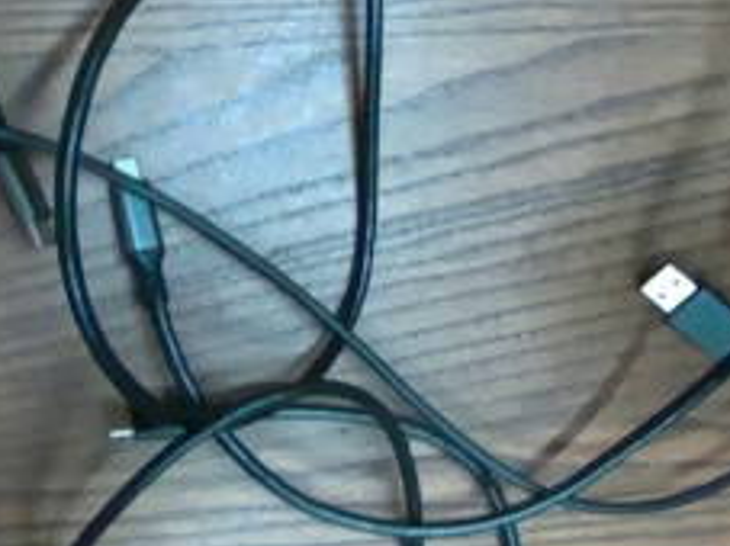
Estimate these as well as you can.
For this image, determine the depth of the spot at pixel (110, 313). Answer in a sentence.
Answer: The camera sees the spot at pixel (110, 313) at a depth of 29.7 centimeters.
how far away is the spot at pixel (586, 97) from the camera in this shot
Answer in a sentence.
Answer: As far as I can tell, the spot at pixel (586, 97) is 33.1 centimeters from the camera.
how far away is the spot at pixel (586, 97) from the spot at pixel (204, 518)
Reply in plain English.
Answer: Straight-line distance, the spot at pixel (204, 518) to the spot at pixel (586, 97): 17.3 centimeters.
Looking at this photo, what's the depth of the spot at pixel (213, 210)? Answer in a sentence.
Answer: Seen from the camera, the spot at pixel (213, 210) lies at a depth of 30.3 centimeters.
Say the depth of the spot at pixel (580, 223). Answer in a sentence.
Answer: In camera coordinates, the spot at pixel (580, 223) has a depth of 33.3 centimeters.
